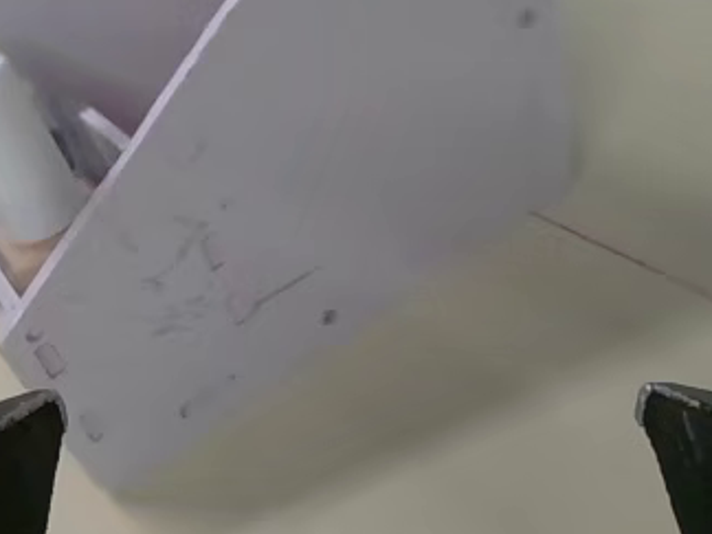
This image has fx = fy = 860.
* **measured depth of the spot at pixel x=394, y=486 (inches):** 9
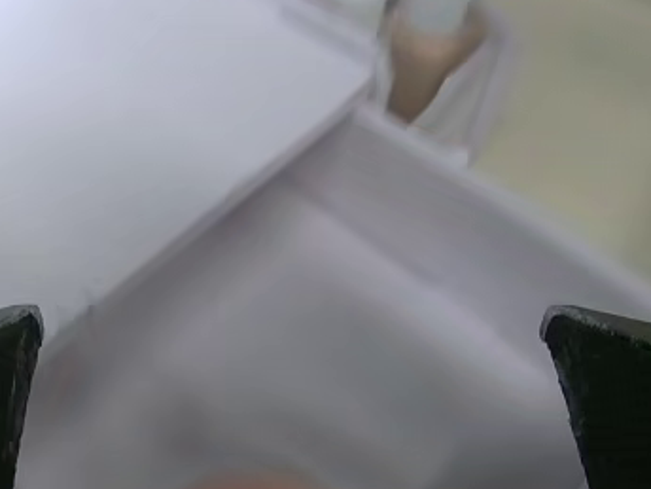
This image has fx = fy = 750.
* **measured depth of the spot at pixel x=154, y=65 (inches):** 7
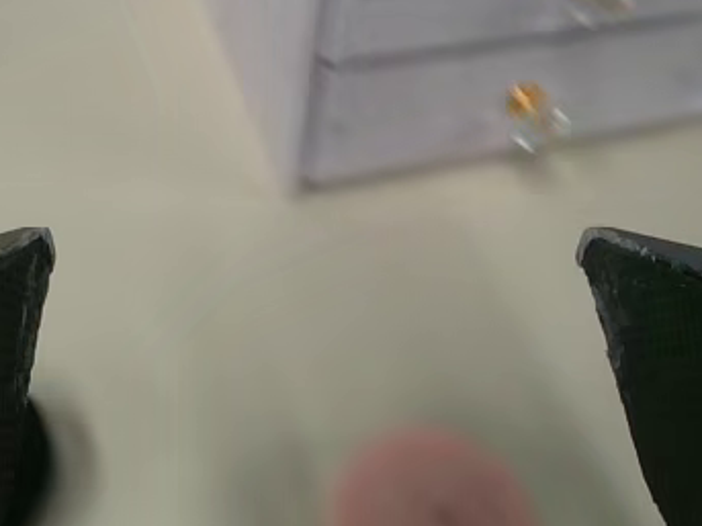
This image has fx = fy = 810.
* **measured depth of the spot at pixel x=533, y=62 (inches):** 11
